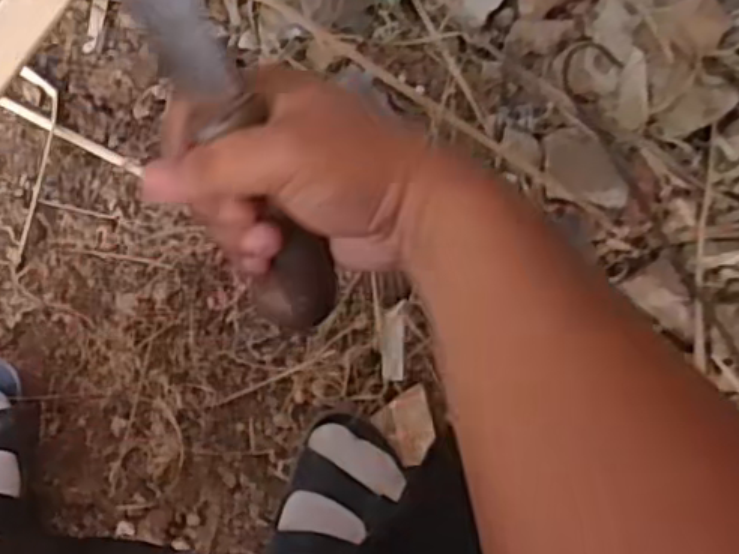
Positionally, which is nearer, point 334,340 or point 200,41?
point 200,41

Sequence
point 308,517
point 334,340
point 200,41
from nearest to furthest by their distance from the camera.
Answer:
point 200,41 < point 308,517 < point 334,340

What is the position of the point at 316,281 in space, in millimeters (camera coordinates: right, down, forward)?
(-27, 2, 398)

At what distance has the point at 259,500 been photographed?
75.6 cm

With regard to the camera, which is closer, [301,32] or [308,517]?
[308,517]

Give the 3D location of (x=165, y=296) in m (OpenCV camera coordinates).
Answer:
(-0.193, 0.019, 0.790)

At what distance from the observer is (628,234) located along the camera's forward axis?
2.952 ft

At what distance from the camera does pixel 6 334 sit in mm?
736

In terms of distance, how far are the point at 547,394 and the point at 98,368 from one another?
1.732 feet

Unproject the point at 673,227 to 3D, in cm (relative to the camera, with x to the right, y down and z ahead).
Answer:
(26.9, -4.6, 89.7)

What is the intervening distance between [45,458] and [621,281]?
55.4 cm

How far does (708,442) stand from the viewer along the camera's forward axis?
313 mm

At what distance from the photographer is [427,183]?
13.70 inches

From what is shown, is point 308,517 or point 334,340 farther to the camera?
point 334,340

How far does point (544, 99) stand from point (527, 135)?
44 mm

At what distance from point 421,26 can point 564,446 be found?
691 mm

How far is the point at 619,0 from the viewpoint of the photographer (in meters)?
0.950

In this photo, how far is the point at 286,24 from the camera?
871 millimetres

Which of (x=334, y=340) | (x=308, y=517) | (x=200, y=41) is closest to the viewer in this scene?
(x=200, y=41)

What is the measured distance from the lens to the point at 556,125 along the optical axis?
927mm

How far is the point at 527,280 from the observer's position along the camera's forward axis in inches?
13.08

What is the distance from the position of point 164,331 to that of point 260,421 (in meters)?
0.121

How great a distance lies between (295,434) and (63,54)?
440mm
